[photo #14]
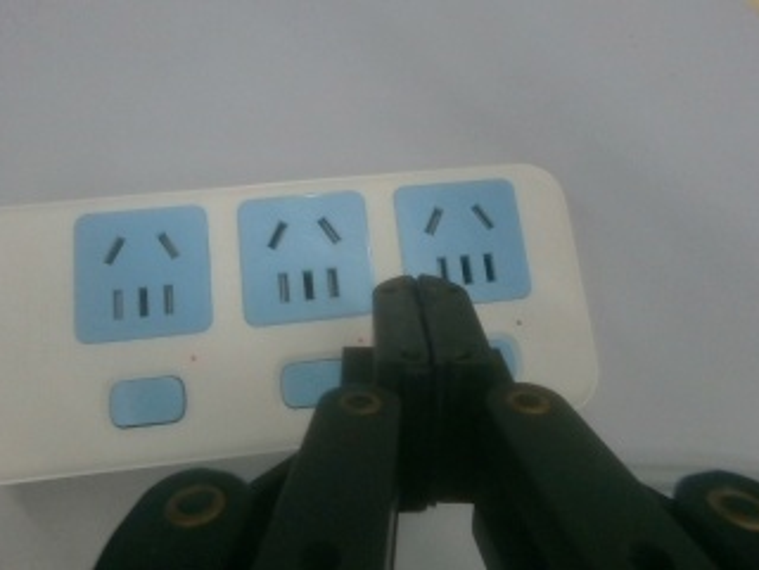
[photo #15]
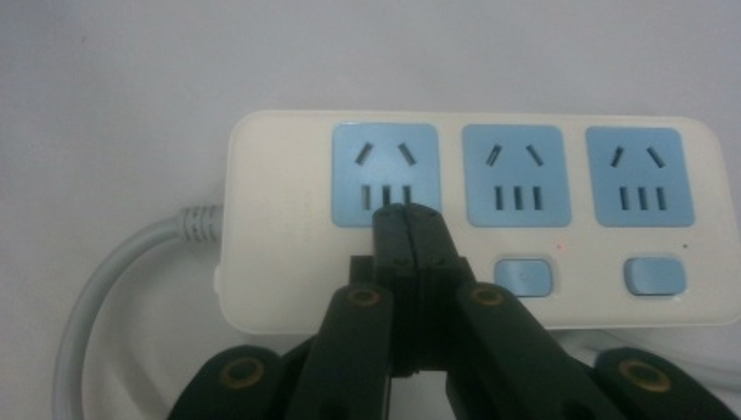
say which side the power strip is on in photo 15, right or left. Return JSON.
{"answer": "right"}

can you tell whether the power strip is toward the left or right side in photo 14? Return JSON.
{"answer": "left"}

